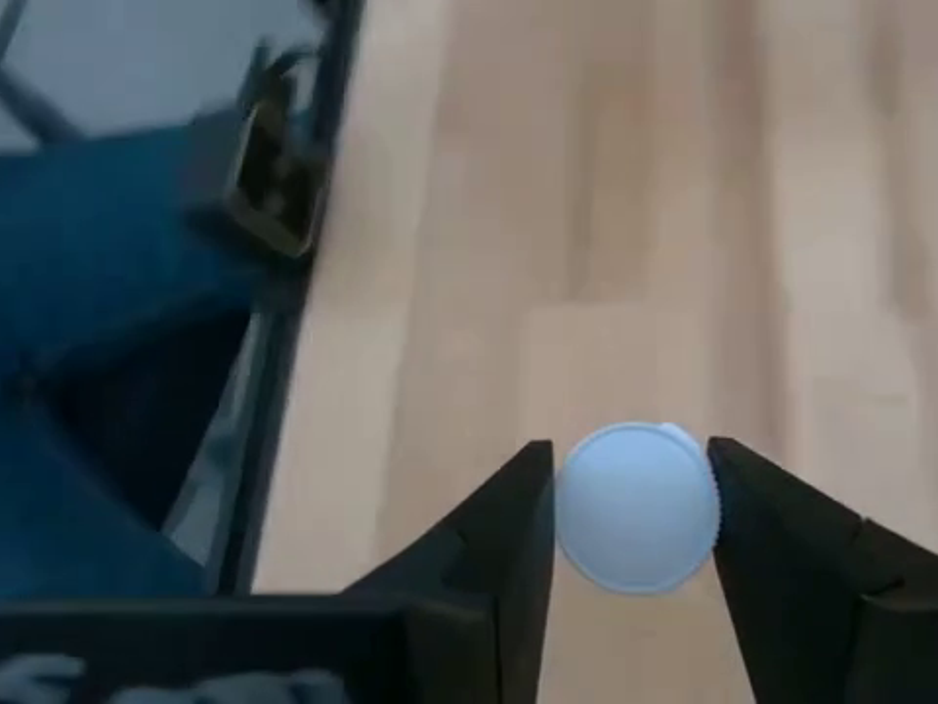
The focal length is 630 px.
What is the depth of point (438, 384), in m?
0.233
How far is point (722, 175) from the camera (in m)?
0.239
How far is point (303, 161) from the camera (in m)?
0.249
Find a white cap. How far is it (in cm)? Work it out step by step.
Location: (634, 489)
Edge pixels: (637, 423), (637, 593)
Span in the image = 593 − 423 = 170 px
Actual span ≈ 2.6 cm
Depth = focal length × actual span / span in the image = 630 × 2.6 / 170 = 9.6 cm
